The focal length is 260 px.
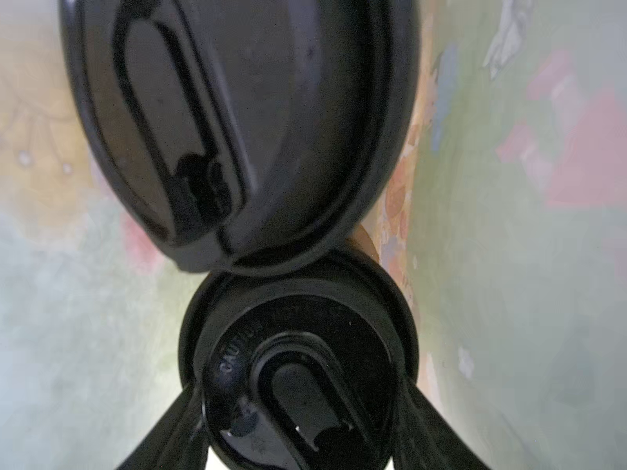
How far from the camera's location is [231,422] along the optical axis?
0.082 metres

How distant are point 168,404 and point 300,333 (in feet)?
0.933

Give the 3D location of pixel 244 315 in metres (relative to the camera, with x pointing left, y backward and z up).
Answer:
(0.021, -0.079, -0.023)

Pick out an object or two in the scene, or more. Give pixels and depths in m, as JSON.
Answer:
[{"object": "held cup", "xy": [299, 325], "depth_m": 0.079}]

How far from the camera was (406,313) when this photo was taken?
9.3 cm

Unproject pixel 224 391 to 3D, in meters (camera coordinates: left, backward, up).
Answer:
(0.028, -0.080, -0.045)

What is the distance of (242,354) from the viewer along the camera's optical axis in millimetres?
79

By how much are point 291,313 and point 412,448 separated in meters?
0.044

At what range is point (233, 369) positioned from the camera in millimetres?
80

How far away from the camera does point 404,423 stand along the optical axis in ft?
0.244

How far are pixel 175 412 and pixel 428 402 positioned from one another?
0.222 feet

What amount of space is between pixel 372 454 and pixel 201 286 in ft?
0.236

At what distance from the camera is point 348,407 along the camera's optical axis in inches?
3.10

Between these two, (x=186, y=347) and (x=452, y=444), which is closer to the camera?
(x=452, y=444)

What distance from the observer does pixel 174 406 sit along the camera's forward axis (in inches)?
2.70

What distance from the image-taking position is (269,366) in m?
0.078
